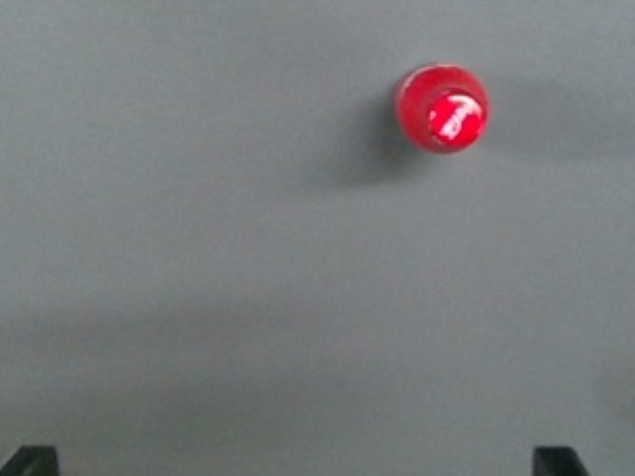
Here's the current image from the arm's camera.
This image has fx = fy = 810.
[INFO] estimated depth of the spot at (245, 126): 579mm.
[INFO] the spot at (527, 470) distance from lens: 625mm.
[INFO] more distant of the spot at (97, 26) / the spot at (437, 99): The spot at (97, 26).
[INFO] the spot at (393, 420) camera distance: 623mm.
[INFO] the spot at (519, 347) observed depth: 604mm.
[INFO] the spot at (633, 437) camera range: 615mm.
